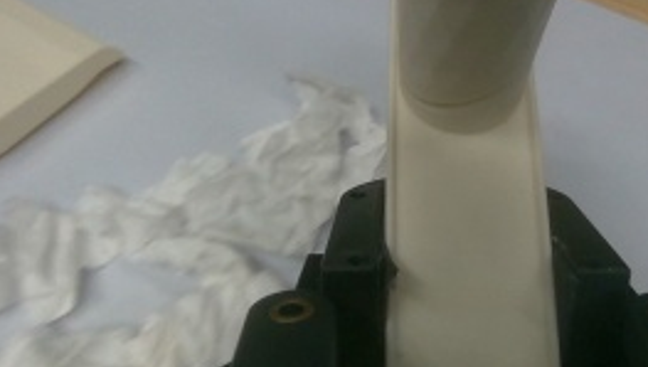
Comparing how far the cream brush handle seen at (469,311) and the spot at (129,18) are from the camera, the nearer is the cream brush handle seen at (469,311).
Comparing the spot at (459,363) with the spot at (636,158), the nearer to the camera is the spot at (459,363).
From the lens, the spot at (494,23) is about 71 mm away.
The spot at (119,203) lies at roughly 243 mm from the camera.
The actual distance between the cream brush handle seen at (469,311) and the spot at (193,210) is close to 174 mm.
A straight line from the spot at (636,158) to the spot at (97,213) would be 242 mm long.
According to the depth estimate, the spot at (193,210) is 237 mm from the camera.
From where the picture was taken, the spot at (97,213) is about 241 mm away.
